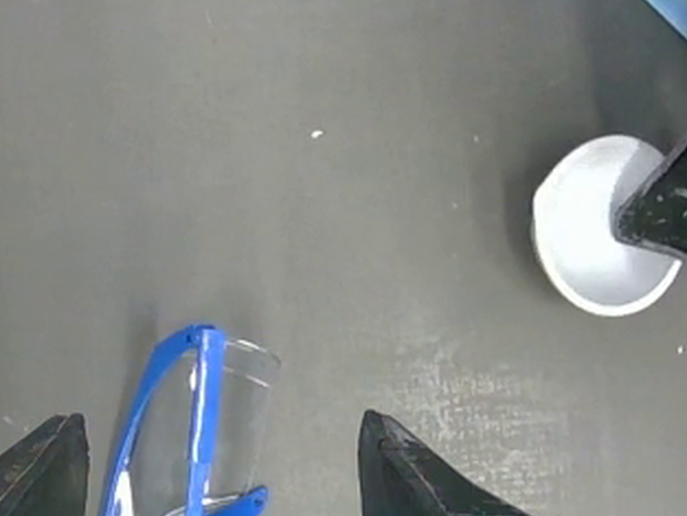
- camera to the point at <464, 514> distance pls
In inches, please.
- The point at <464, 514> sits about 3.8 inches away.
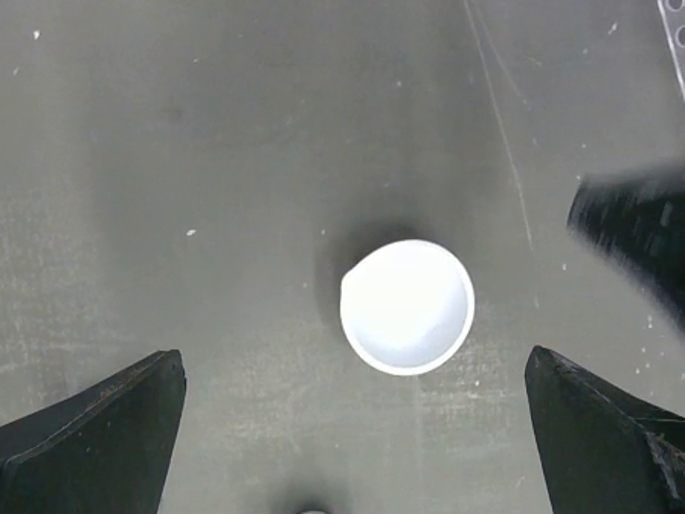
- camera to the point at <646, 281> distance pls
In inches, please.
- The point at <646, 281> sits about 5.3 inches away.
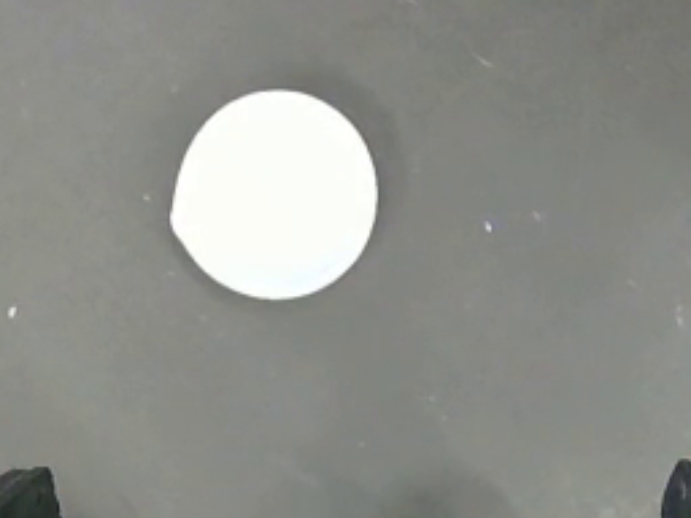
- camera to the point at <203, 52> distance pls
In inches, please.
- The point at <203, 52> sits about 14.6 inches away.
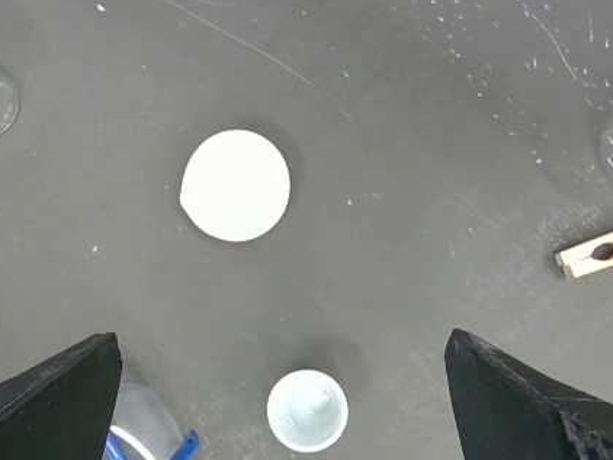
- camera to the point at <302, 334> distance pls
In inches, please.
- The point at <302, 334> sits about 13.8 inches away.
